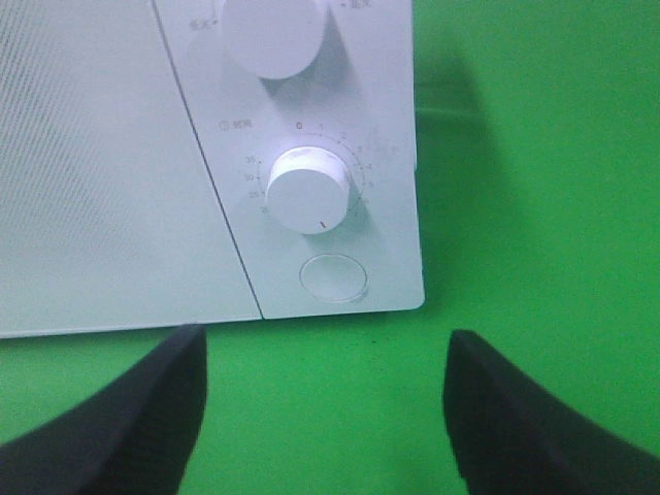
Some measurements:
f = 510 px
The photo places the spot at pixel 94,248 at a depth of 0.269 metres.
Looking through the camera, the spot at pixel 64,257 is about 0.274 metres away.
The spot at pixel 129,231 appears at a camera distance of 0.260 metres.
The camera is separated from the spot at pixel 342,130 by 0.215 metres.
Seen from the camera, the spot at pixel 626,64 lies at a depth of 0.500 metres.
The spot at pixel 169,400 sits 0.090 metres from the camera.
The distance between the lens and the spot at pixel 173,193 is 0.243 metres.
